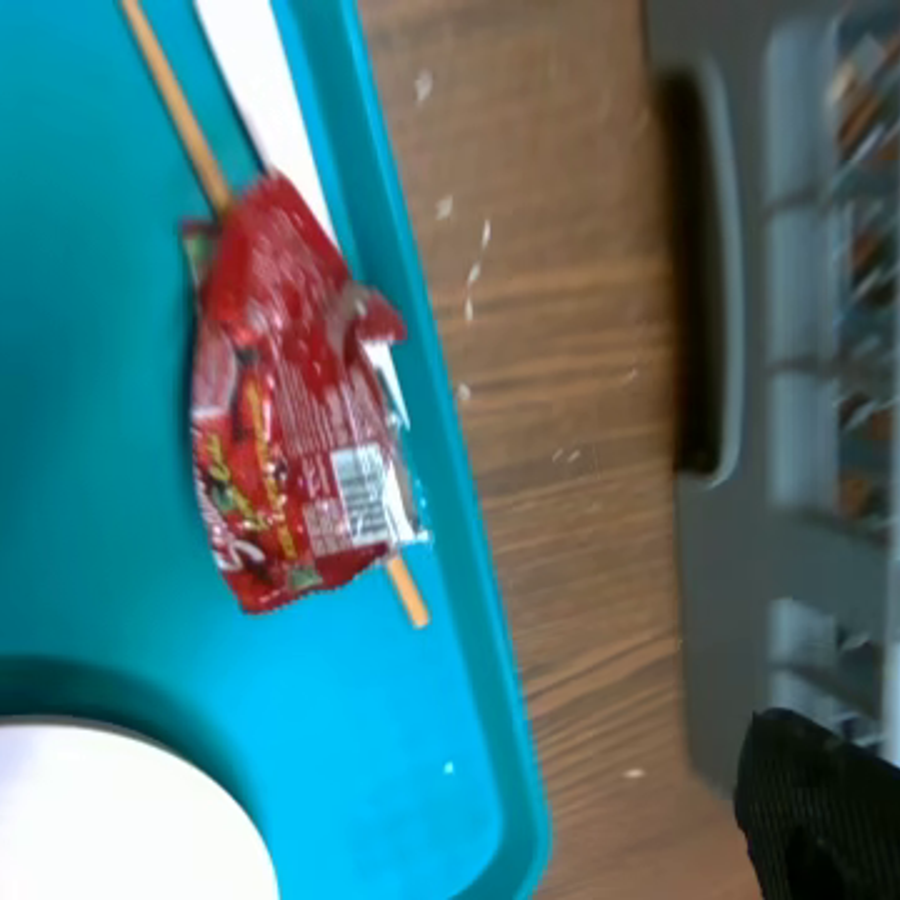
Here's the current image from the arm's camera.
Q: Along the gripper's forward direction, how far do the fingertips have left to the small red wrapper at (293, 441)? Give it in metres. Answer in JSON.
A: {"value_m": 0.16}
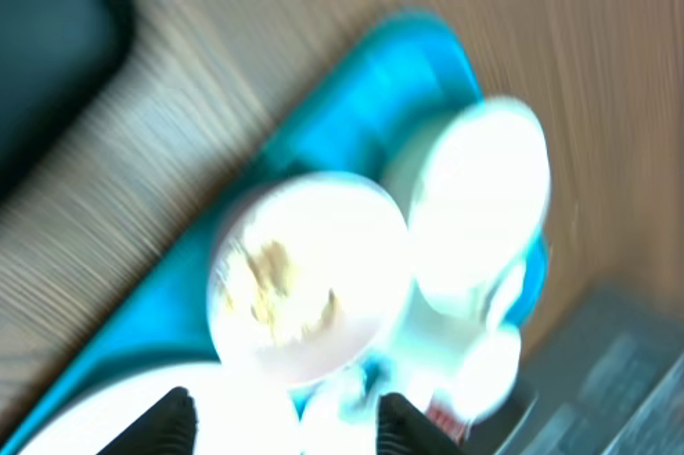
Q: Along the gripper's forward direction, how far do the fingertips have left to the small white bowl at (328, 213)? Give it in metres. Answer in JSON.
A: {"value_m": 0.17}
